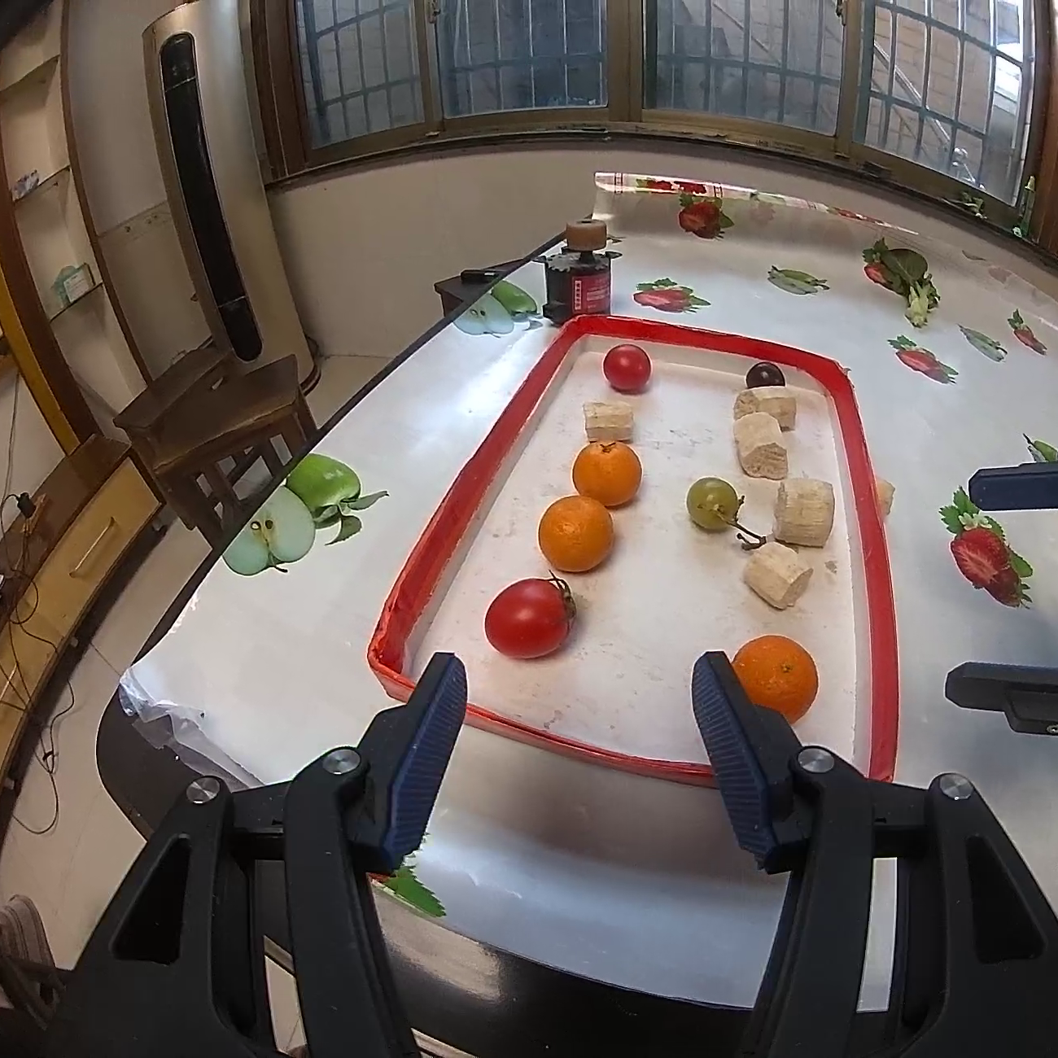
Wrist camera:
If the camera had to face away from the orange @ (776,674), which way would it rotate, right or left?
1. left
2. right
1. left
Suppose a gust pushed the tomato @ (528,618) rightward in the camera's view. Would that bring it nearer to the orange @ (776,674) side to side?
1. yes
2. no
1. yes
